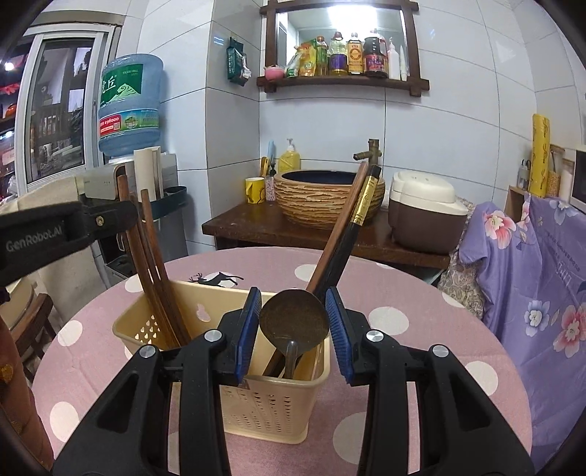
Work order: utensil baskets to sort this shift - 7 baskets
Query: Give me the depth of pixel (201, 182). A rough figure will do.
Result: 76 cm
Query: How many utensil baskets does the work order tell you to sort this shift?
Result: 7 baskets
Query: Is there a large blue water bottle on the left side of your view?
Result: Yes, a large blue water bottle stands on the left.
Query: Check which of the pink dotted round tablecloth @ (427, 320) and pixel (323, 319) is farther from the camera.
Result: The pink dotted round tablecloth @ (427, 320)
Query: Quick one: depth of pixel (283, 108)? A rough figure will do.
Result: 94 cm
Query: Estimate depth: the beige perforated plastic holder @ (278, 402). A rough figure will do.
Result: 11 cm
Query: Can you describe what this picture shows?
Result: A kitchen with a pink, white-dotted cloth on a round table, a cream basket holding long-handled utensils, and black gripper fingers with blue inner pads in front, with a dark counter and a shelf of bottles behind.
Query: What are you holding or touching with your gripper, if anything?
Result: Your gripper seems to have a dark, round-headed utensil between its blue-padded fingers.
